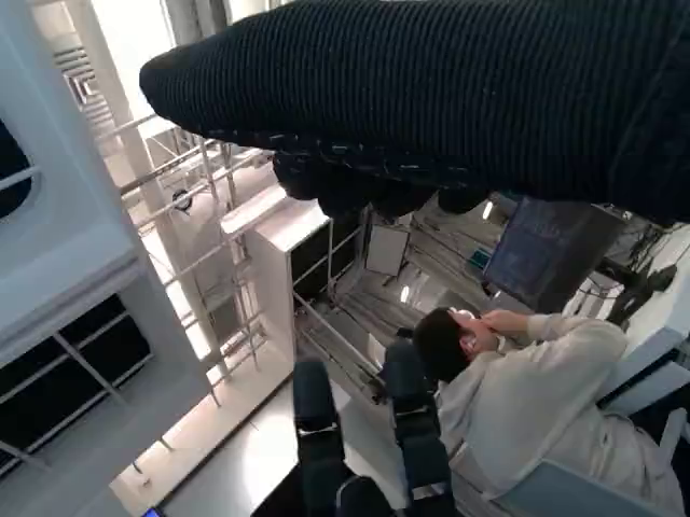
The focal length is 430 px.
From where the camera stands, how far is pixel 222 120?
0.278 ft

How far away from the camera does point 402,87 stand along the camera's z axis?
2.65 inches

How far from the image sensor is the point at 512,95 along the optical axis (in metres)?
0.061

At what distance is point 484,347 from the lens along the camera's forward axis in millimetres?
1177

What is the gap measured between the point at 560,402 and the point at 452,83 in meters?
1.082

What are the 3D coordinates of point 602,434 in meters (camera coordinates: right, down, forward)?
(0.588, 0.405, 0.983)

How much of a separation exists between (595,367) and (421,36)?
3.512 feet

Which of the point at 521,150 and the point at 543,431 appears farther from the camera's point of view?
the point at 543,431

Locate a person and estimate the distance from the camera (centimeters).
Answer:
(518, 388), 100.8 centimeters

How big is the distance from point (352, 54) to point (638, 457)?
47.06 inches

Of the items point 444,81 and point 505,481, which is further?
point 505,481

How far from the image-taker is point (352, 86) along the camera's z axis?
7.0 cm

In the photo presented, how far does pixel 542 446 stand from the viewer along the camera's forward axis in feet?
3.159

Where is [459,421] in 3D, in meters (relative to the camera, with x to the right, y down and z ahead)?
(0.292, 0.415, 1.089)

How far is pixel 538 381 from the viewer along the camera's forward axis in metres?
0.993

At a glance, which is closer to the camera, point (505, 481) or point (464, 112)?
point (464, 112)

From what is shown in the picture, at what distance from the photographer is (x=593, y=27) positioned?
5.5 cm
